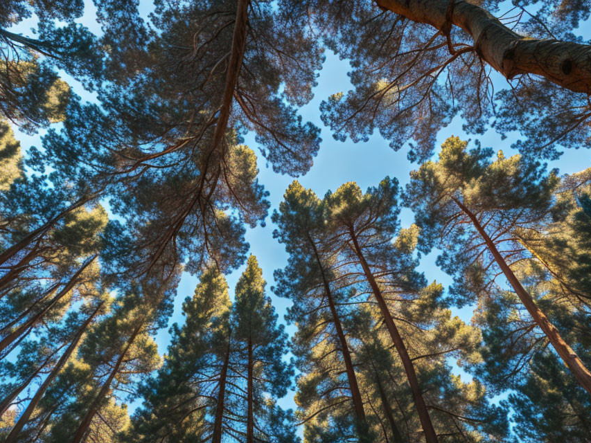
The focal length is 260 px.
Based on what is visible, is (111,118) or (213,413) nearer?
(111,118)

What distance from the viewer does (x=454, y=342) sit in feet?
28.8

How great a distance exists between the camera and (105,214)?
1258 centimetres

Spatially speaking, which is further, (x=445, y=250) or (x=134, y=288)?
(x=445, y=250)

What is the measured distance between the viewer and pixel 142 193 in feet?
24.6

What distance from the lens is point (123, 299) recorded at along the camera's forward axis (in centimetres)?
1105

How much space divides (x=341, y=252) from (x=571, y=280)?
758 centimetres

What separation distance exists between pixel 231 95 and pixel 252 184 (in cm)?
400

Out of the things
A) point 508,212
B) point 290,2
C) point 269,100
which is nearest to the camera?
point 290,2

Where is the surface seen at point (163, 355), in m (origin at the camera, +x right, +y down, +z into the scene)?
(-6.34, 6.46, 12.65)

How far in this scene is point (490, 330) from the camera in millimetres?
9165

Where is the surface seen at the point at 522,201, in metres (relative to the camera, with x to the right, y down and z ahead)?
(7.54, -0.68, 8.78)

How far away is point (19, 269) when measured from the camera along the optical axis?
29.6 ft

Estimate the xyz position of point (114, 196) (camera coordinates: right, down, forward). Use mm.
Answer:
(-5376, -748, 7812)

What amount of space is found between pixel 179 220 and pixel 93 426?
11.4 m

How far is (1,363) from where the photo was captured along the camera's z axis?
384 inches

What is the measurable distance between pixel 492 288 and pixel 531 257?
2042mm

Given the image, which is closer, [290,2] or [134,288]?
[290,2]

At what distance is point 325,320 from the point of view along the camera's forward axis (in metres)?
9.04

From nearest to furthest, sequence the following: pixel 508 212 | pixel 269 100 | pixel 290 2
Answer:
pixel 290 2 → pixel 269 100 → pixel 508 212

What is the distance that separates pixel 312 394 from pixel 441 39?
10.9m

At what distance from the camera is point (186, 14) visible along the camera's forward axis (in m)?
7.01

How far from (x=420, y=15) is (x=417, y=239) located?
25.4 ft
